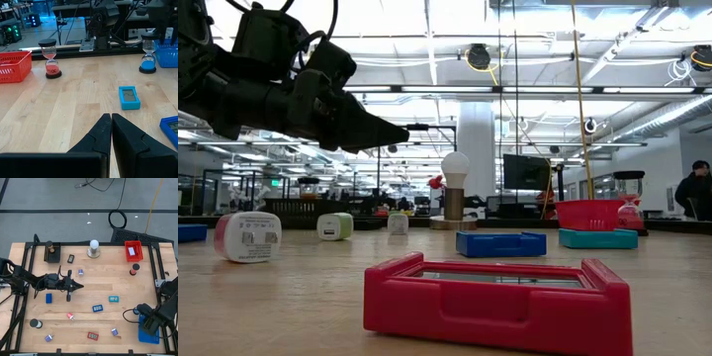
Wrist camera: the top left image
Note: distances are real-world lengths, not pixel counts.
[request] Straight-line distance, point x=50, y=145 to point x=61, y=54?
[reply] roughly 39.5 centimetres
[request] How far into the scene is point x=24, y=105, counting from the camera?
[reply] roughly 35.0 centimetres
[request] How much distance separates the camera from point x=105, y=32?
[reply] roughly 55.5 centimetres
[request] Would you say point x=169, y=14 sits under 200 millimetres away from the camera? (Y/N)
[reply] N
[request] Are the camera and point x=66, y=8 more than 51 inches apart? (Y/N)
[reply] N
